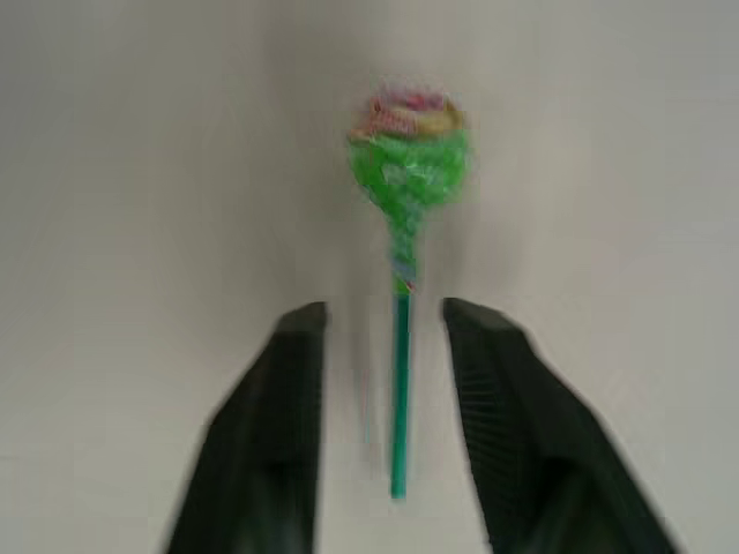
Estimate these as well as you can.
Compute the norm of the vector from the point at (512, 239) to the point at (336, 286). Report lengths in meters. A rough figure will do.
~0.05 m
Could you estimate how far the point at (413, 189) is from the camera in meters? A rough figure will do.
~0.09 m
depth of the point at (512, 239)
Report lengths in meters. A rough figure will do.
~0.11 m
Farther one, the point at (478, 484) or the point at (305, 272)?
the point at (305, 272)
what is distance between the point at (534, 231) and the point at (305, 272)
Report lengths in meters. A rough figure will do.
~0.06 m
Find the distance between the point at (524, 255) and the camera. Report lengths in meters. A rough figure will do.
~0.12 m
